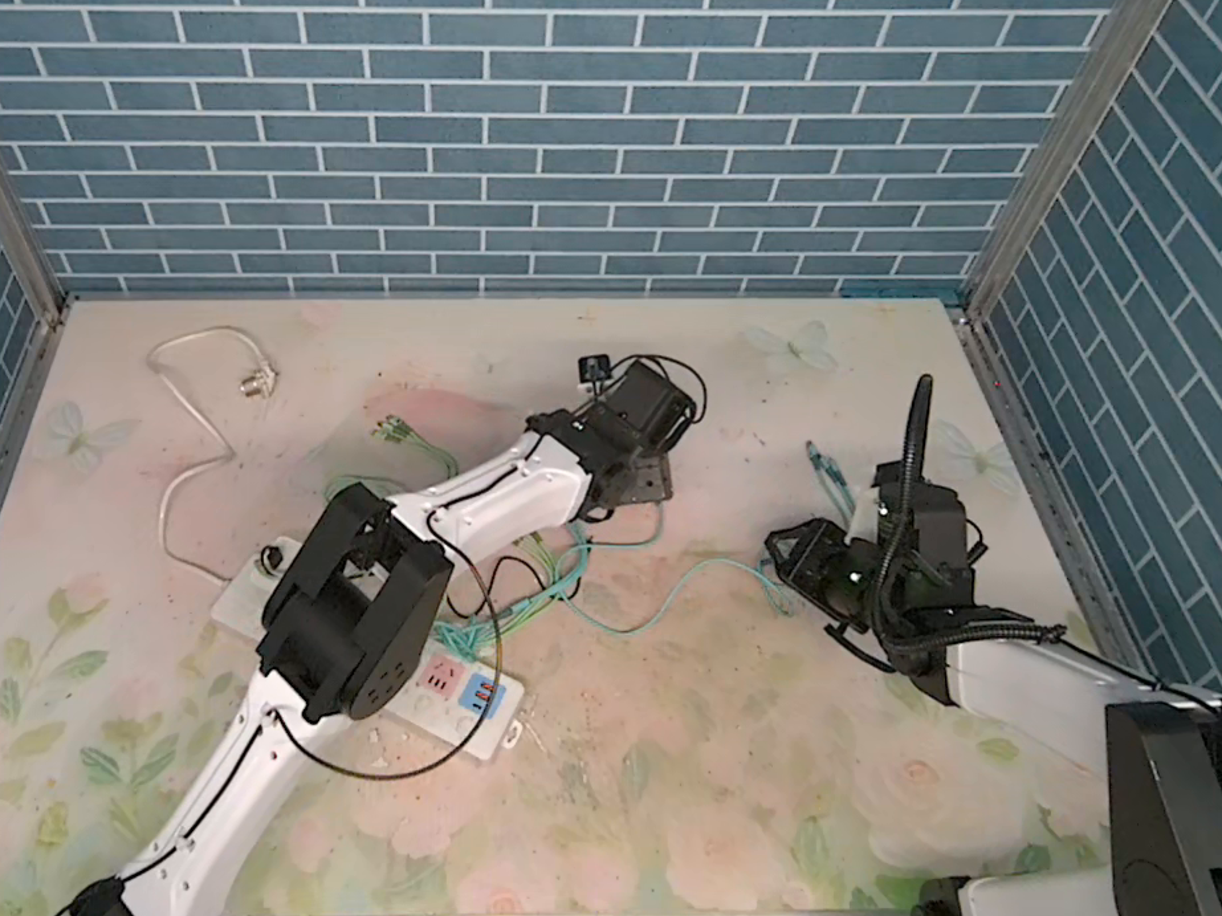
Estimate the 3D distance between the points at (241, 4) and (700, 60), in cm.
47.3
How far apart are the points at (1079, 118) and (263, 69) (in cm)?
87.9
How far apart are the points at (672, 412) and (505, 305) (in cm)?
44.3
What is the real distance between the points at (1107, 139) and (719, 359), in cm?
47.2
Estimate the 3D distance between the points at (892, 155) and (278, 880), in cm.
97.7
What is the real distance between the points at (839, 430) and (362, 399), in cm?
55.1
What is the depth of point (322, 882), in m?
0.807
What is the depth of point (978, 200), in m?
1.171
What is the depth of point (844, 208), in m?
1.179
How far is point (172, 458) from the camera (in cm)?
108.6
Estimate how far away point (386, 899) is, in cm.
80.1
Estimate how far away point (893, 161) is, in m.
1.120
